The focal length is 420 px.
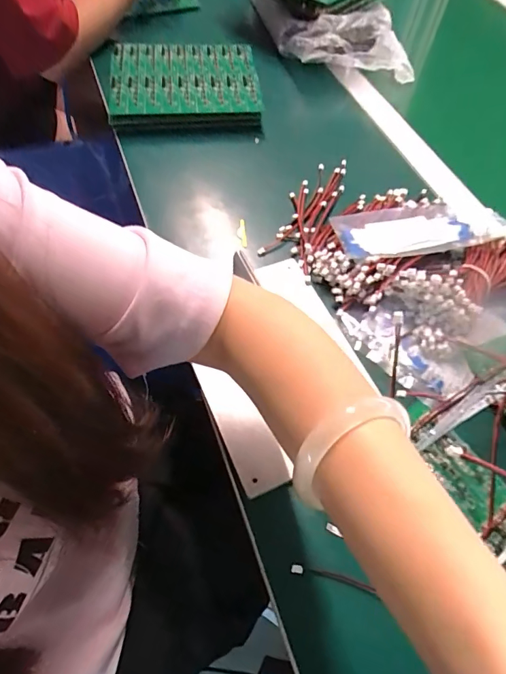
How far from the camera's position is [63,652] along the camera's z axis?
1.011 feet

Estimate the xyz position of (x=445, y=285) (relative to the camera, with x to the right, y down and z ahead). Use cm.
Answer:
(16.5, -4.5, 36.0)

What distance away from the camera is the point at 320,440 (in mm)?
182

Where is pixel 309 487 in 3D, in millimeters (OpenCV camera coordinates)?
(26, 70, 194)

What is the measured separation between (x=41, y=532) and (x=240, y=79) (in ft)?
1.862

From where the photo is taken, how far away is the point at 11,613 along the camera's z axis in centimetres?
24.5

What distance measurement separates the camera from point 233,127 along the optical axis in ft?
1.785

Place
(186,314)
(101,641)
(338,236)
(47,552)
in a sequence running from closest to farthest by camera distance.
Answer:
(186,314)
(47,552)
(101,641)
(338,236)

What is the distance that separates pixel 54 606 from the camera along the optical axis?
1.011 ft

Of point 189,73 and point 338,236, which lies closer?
point 338,236

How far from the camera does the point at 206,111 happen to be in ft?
1.759

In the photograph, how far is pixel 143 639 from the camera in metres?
0.390

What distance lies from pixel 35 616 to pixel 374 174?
25.19 inches

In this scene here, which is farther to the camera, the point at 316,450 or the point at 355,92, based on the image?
the point at 355,92

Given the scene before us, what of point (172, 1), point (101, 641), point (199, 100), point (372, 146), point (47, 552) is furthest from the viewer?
point (172, 1)

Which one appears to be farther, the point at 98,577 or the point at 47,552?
the point at 98,577

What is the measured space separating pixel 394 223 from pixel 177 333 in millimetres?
313

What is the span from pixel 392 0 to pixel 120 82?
1.624ft

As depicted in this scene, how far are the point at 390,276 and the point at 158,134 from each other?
1.153ft

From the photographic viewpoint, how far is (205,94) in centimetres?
54.3

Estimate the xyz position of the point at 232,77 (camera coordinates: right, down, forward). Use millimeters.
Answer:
(-28, -350, 567)

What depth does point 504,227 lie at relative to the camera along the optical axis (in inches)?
16.12

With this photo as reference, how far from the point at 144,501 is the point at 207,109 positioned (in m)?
0.474
